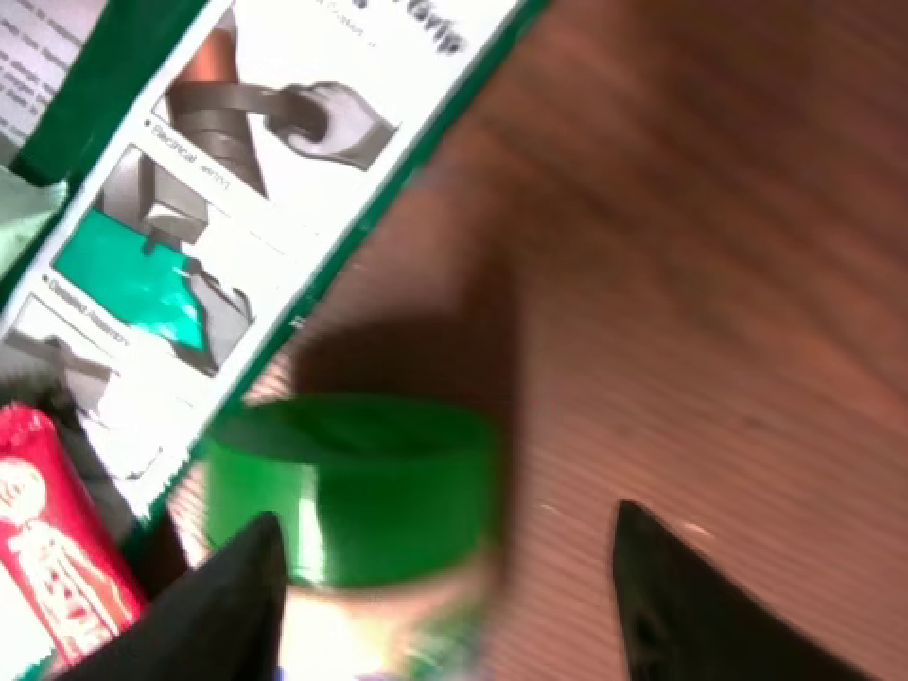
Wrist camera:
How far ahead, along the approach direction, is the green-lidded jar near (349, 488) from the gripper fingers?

1.0 in.

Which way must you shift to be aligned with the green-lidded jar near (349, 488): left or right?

Left.

